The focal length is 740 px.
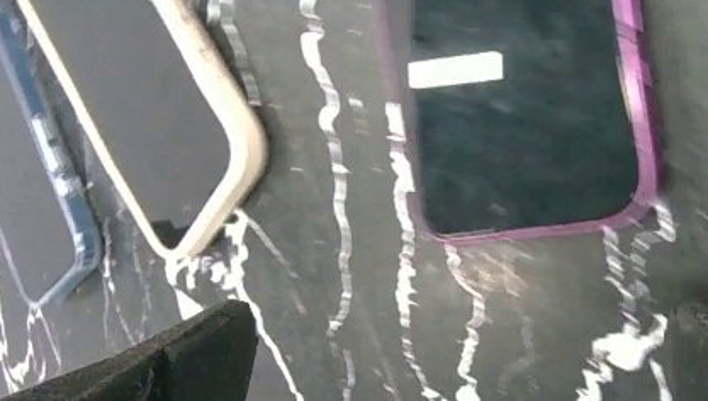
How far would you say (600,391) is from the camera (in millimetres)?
183

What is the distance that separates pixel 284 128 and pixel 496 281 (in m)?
0.09

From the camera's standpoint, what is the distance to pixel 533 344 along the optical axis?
0.642 feet

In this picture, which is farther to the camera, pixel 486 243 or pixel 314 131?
pixel 314 131

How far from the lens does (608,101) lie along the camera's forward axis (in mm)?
163

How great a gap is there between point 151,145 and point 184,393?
0.18 m

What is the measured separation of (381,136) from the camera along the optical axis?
224 millimetres

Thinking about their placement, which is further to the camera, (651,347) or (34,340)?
(34,340)

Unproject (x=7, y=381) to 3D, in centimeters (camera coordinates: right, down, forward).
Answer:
(-19.9, 10.7, 47.1)

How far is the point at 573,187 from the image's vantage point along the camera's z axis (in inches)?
6.79

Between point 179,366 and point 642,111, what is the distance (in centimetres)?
10.8

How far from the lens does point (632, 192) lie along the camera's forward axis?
161 mm

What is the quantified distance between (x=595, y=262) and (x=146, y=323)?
8.87 inches

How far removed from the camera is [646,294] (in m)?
0.17

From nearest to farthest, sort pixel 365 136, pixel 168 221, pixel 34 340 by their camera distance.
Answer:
pixel 365 136 < pixel 168 221 < pixel 34 340

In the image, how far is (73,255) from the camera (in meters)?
0.35

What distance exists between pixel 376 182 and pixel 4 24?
0.755 feet

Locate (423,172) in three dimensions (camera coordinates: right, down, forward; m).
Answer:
(0.020, -0.008, 0.206)

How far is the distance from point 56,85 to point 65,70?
0.04 m

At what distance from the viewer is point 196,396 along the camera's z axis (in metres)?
0.13

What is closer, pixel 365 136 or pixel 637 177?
pixel 637 177

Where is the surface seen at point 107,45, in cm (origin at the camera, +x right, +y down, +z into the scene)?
(-9.0, -5.8, 30.0)

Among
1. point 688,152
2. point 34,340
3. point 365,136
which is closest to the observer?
point 688,152
